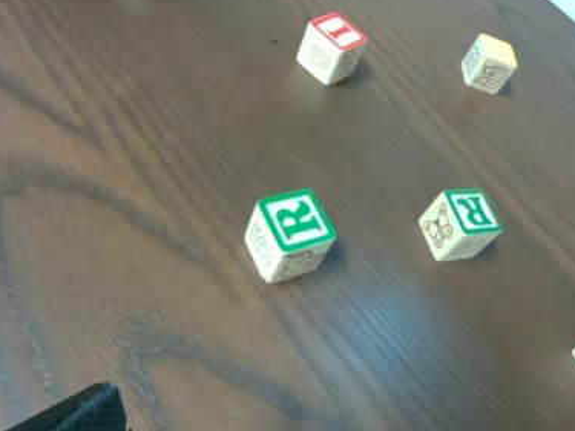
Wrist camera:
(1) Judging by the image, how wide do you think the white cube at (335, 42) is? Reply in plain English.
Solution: The white cube at (335, 42) is roughly 0.038 m across.
